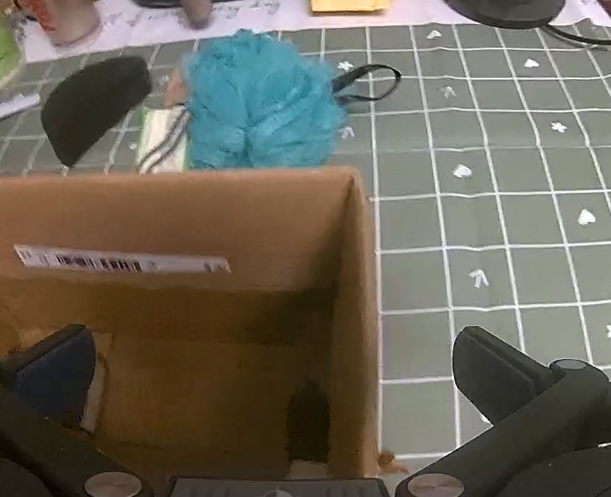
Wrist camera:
Let me check the distance from the box located at [361, 275] to the spot at pixel [494, 210]. -> 9.7 in
Let me check the distance from the blue pouf located at [259, 114] to the spot at pixel [396, 6]. -> 11.9 in
Let me check the distance from the spot at pixel [527, 124] to the spot at pixel [540, 104]. -> 1.4 in
Let me check the distance from the spot at pixel [560, 18] to the spot at pixel [399, 357]. -> 17.4 in
